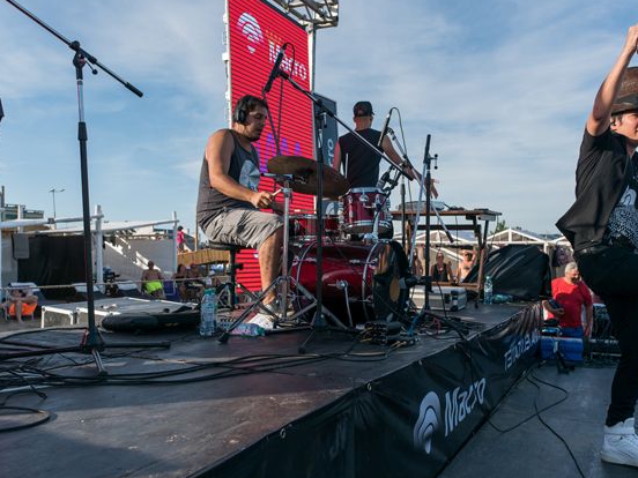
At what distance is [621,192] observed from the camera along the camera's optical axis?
2.48 metres

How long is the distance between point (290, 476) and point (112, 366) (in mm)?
1281

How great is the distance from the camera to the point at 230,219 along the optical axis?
3.58 meters

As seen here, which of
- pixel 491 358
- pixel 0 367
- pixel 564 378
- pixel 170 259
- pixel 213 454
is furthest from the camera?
pixel 170 259

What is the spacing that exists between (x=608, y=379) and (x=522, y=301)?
1.97m

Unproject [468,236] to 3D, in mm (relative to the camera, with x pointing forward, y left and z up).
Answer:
(9305, -2757, 54)

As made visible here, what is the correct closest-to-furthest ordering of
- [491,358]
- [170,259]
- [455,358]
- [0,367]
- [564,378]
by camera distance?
[0,367], [455,358], [491,358], [564,378], [170,259]

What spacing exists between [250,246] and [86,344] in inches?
58.3

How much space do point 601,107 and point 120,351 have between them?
2.73 meters

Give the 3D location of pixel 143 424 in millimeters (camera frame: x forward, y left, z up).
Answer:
(1517, 519, -551)

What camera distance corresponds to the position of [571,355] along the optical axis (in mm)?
5393

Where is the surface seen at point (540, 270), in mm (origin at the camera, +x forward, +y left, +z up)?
(7247, -3184, -456)

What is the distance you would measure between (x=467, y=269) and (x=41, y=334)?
24.0 ft

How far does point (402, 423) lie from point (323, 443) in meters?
0.68

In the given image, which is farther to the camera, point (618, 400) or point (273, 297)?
point (273, 297)

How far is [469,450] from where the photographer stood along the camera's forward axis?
2.92 meters

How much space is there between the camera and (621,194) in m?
2.49

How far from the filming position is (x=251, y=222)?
11.4 feet

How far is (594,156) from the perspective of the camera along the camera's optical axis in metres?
2.53

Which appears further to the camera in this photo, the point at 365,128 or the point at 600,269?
the point at 365,128

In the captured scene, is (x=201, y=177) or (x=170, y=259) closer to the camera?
(x=201, y=177)

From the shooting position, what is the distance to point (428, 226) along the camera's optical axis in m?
4.01

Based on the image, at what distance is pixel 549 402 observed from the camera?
3.91 meters
